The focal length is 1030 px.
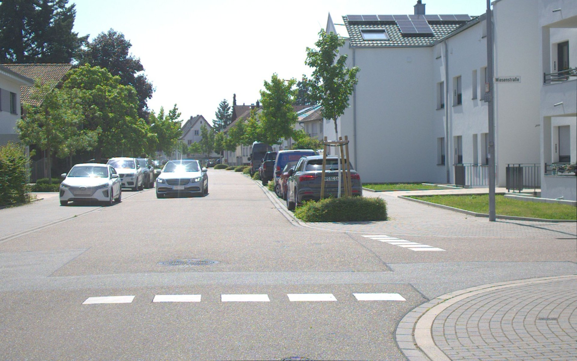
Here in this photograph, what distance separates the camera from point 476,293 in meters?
11.3

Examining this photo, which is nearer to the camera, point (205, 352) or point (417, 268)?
point (205, 352)

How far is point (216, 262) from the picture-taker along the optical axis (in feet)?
46.4

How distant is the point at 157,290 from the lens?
11.4 meters

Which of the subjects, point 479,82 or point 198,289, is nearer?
point 198,289

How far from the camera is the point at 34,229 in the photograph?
2286 centimetres

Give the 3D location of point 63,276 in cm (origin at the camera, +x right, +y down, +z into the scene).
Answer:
(-281, 125, 1301)

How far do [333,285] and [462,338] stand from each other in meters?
3.40

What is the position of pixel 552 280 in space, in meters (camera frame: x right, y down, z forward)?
(3.19, 1.23, 12.35)

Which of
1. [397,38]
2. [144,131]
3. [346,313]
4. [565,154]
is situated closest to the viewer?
[346,313]

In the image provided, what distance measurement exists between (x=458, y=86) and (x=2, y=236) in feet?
112

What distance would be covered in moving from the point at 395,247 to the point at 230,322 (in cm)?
725

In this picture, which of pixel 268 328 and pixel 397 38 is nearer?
pixel 268 328

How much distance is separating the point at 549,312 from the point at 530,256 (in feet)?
17.3

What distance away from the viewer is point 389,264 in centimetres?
1397

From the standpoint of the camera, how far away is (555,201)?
30.4m

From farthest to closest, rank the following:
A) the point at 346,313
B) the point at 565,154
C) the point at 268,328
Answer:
the point at 565,154
the point at 346,313
the point at 268,328

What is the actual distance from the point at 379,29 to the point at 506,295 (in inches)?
1827

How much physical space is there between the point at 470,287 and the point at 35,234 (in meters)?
12.1

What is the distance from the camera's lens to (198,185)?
136ft

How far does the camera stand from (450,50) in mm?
53944

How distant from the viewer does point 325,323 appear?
938 centimetres

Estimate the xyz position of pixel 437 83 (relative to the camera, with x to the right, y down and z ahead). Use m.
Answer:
(8.06, -4.94, 54.95)
